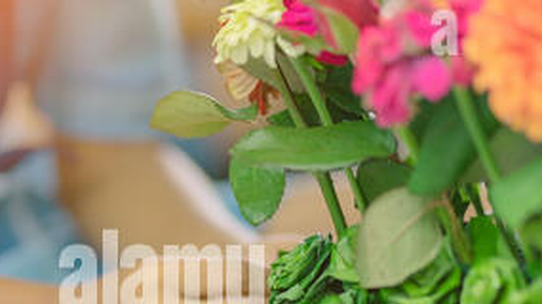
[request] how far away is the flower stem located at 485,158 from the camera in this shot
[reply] 741 mm
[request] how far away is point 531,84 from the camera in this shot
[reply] 689 mm
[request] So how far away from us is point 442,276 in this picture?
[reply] 766 mm
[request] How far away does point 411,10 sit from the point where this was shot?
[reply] 729 mm
